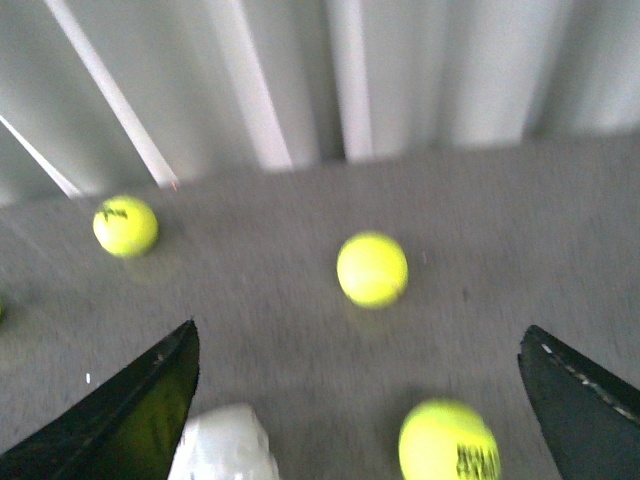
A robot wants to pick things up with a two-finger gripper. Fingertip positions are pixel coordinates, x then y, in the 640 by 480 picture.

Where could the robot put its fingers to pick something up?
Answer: [[328, 278], [418, 270]]

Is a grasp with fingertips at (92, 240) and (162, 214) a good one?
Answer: Yes

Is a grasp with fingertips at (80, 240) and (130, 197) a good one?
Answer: No

